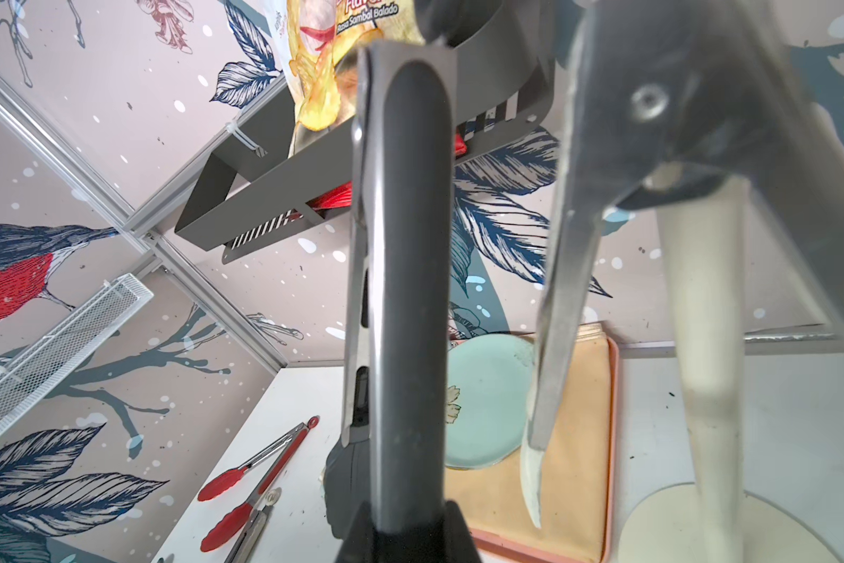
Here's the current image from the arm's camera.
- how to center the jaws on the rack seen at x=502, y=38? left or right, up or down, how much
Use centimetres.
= 4.5 to the right / 12.1 up
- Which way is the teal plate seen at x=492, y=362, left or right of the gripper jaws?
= right
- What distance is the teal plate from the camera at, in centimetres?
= 51.6
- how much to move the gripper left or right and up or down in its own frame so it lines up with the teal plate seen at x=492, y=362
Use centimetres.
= 12.5 to the right / 19.9 down
